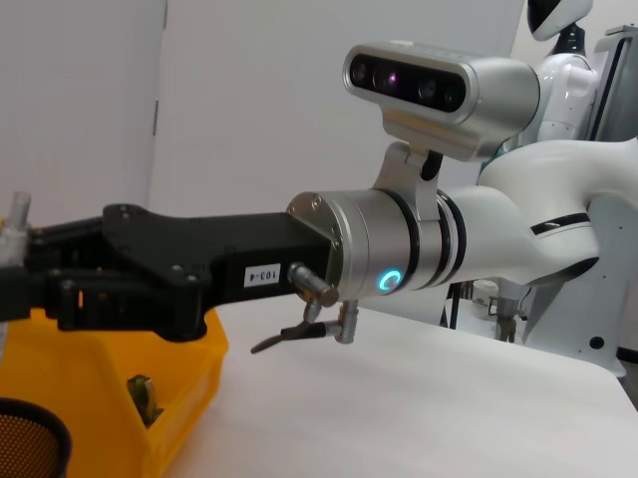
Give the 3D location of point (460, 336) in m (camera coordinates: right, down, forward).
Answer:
(0.175, 0.112, 0.718)

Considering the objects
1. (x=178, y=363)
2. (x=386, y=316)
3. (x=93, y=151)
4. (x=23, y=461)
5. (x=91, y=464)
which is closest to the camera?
(x=23, y=461)

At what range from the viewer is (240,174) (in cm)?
75.6

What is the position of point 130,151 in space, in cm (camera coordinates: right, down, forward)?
(-21.3, -10.6, 71.7)

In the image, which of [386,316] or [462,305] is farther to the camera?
[462,305]

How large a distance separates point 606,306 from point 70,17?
5.803 ft

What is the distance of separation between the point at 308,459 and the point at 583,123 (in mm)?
1538

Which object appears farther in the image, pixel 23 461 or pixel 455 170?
pixel 455 170

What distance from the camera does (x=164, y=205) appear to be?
30.98 inches

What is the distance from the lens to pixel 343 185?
2.413 feet

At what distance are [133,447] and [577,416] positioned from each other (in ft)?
1.41

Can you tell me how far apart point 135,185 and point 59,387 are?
0.44m

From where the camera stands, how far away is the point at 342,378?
575 millimetres

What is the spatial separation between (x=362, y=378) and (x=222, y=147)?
0.34m

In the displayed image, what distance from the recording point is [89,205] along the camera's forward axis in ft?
2.14

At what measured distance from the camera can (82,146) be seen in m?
0.61

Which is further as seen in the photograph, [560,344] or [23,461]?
[560,344]

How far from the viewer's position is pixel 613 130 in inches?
68.81

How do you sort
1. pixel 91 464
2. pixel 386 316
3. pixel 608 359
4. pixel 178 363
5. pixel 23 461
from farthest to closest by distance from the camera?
pixel 608 359, pixel 386 316, pixel 178 363, pixel 91 464, pixel 23 461

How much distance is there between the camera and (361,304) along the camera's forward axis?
76.4 centimetres

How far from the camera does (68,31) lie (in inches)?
21.48

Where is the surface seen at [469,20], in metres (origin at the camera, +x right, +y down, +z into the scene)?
(0.170, -0.240, 0.663)

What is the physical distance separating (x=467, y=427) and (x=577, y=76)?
4.608ft
